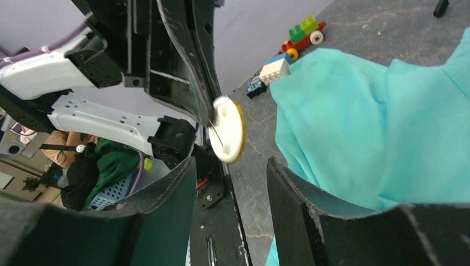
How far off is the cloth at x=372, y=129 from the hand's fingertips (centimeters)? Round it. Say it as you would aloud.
Twenty-four centimetres

